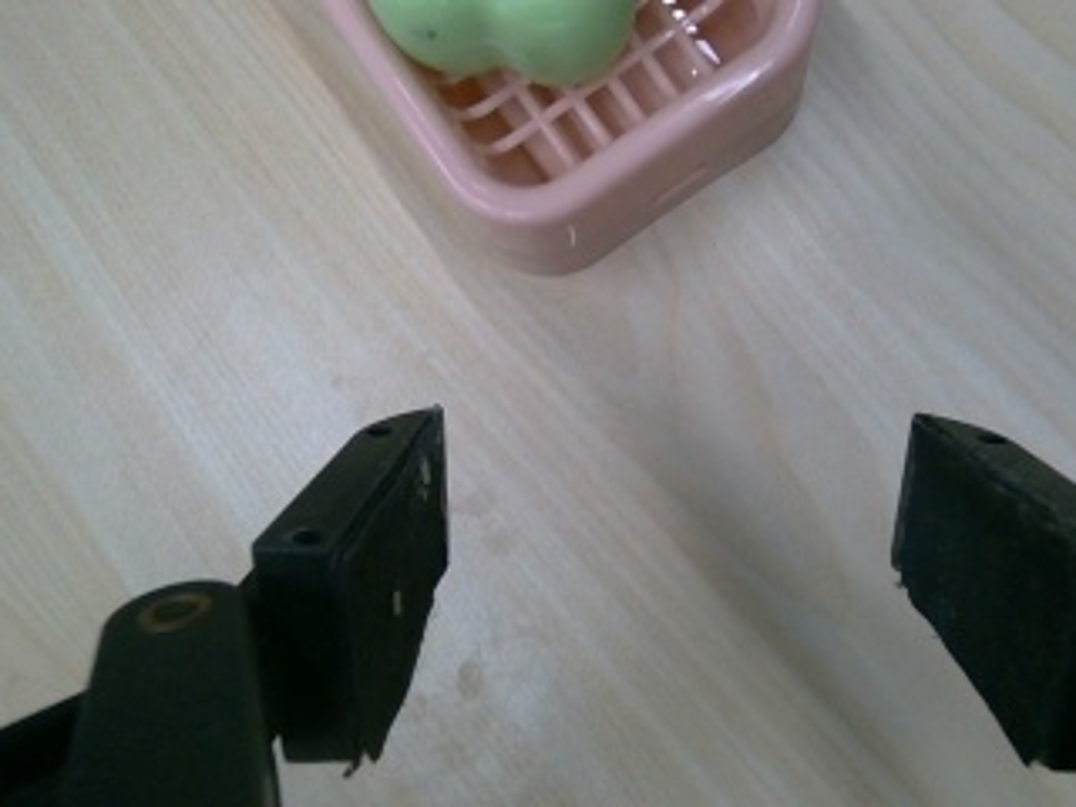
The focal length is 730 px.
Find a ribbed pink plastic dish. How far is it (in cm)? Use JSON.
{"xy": [539, 142], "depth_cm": 15.8}
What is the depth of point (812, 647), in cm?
16.1
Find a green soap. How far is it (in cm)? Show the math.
Pixel: (546, 38)
Endpoints: (395, 43), (623, 43)
Apparent size = 623 - 395 = 228 px
True size ≈ 4.4 cm
Depth = focal length * true size / apparent size = 730 * 4.4 / 228 = 14.1 cm
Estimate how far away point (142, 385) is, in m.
0.179
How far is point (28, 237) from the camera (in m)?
0.184
